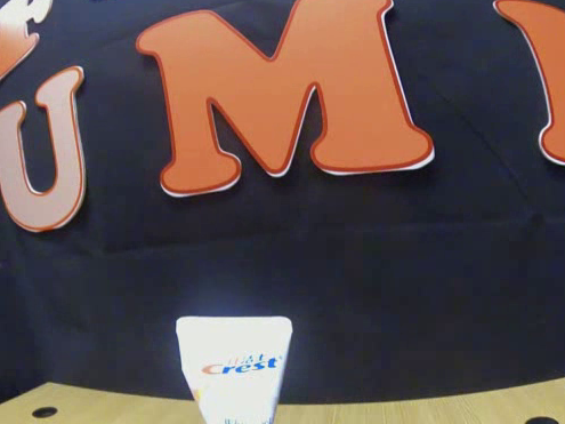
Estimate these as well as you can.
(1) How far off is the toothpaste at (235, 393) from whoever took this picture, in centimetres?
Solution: 12.0 cm
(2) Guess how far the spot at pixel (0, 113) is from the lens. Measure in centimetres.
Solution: 53.7 cm
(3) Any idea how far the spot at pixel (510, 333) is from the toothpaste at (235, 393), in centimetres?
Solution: 44.7 cm
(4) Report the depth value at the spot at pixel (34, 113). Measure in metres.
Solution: 0.520 m
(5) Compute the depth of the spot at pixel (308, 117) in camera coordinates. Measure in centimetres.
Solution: 43.0 cm
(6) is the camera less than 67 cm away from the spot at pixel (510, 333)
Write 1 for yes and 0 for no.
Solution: 1
